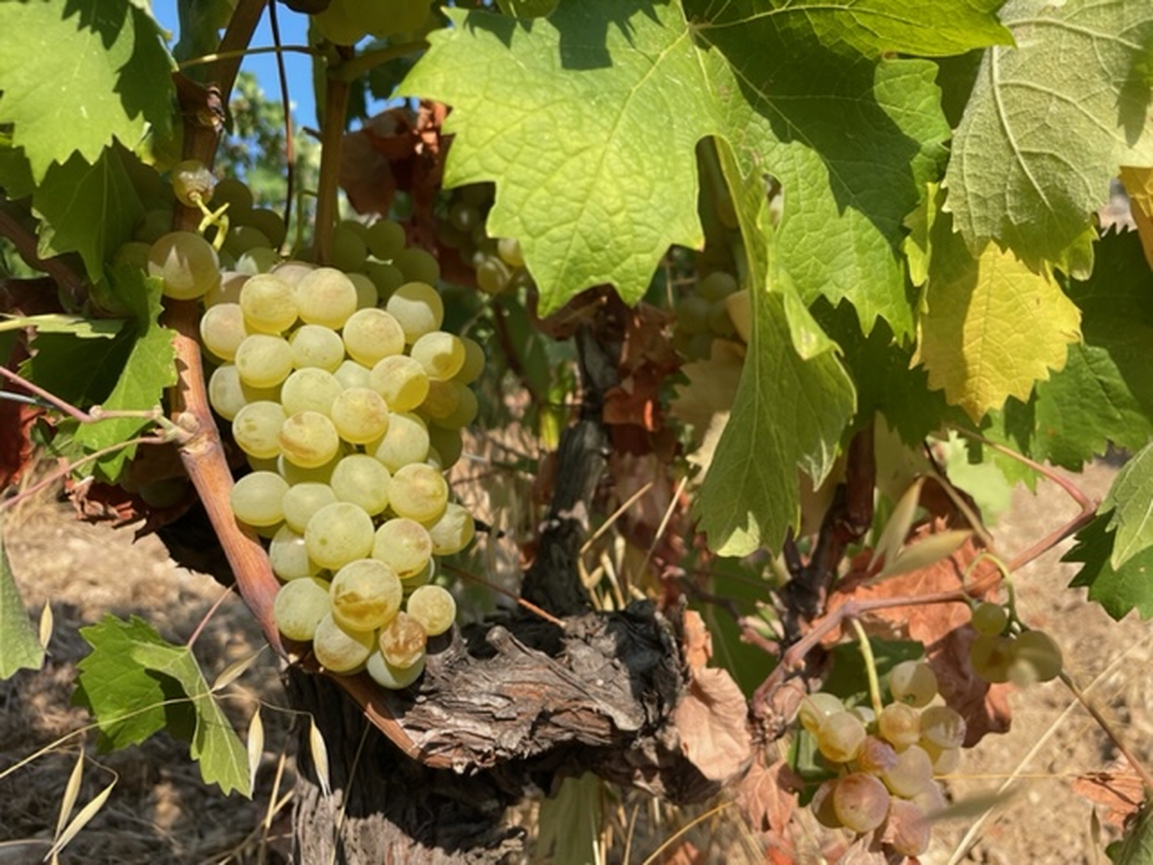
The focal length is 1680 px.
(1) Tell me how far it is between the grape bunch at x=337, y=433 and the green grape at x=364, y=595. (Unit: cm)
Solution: 4 centimetres
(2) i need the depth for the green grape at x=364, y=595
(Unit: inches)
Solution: 16 inches
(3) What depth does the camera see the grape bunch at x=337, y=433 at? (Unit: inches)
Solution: 17 inches
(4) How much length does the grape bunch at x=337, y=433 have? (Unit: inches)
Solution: 5 inches
